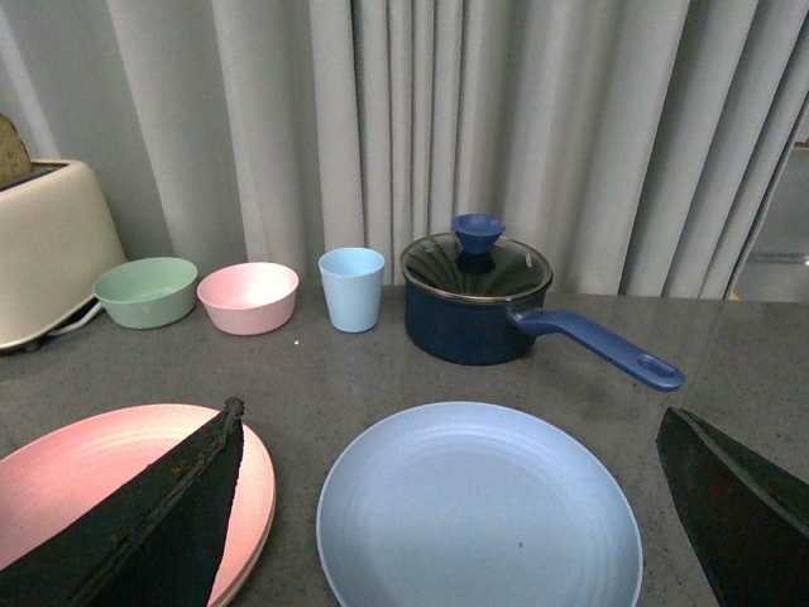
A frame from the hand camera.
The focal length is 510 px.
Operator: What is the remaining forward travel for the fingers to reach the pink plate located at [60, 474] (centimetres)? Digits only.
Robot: 20.1
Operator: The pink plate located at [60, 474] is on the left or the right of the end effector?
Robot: left
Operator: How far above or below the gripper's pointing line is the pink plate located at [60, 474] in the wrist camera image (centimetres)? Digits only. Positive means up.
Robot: -24.3
